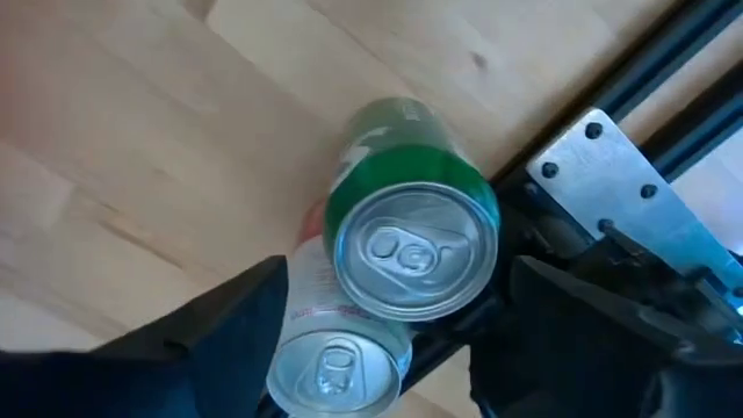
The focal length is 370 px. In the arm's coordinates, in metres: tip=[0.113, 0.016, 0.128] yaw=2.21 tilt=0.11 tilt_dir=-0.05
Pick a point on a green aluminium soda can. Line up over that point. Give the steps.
Green aluminium soda can: pixel (411, 210)
Where the gripper would land: (405, 244)
Offset right in the image ≈ 0.001 m
Offset up in the image ≈ 0.012 m
Image right, in the arm's axes = (cos(yaw), sin(yaw)) = (cos(2.21), sin(2.21)) = (-0.597, 0.803)
Image up, in the arm's axes = (-sin(yaw), cos(yaw)) = (-0.803, -0.597)
Move = offset right × image right + offset up × image up = 0.001 × (-0.597, 0.803) + 0.012 × (-0.803, -0.597) = (-0.010, -0.006) m
Goal = tip + move = (0.113, 0.016) + (-0.010, -0.006) = (0.103, 0.010) m
Length of the move = √((-0.010)² + (-0.006)²) = 0.012 m
Lined up before the move (within 0.02 m)? 0.012 < 0.02, so yes
